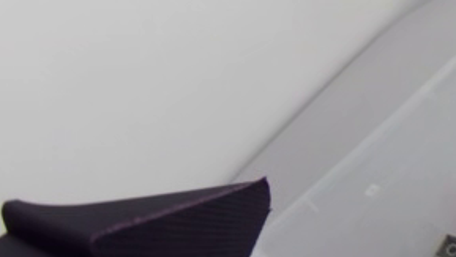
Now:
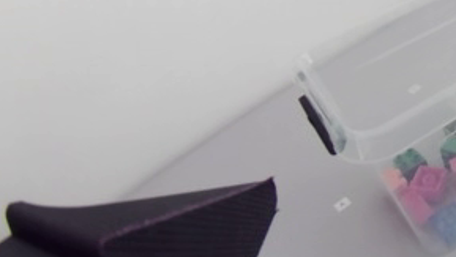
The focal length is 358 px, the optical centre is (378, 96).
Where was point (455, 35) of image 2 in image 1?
[428, 153]
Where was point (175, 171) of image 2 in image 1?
out of view
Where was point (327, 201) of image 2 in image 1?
out of view
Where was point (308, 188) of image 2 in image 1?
out of view
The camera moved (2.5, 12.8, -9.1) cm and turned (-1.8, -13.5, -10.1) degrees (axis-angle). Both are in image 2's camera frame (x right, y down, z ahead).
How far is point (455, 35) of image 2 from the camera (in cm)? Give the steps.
In image 1: (428, 153)
Lens distortion: small
With the camera's turn undone = (428, 153) rotated by (1.8, 13.5, 10.1) degrees = (507, 161)
Parallax in y = 161 - 35 = 126 px
Pixels from centre = 161 - 96 = 65 px
Depth = (focal length * move down - pixels from centre * move ahead) / parallax = (358 * 12.8 - 65 * (-9.1)) / 126 = (4582.4 - (-591.5)) / 126 = 5173.9 / 126 = 41.1 cm
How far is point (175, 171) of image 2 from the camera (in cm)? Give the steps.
In image 1: out of view, so can't triangulate
Estimated depth: about 59.9 cm
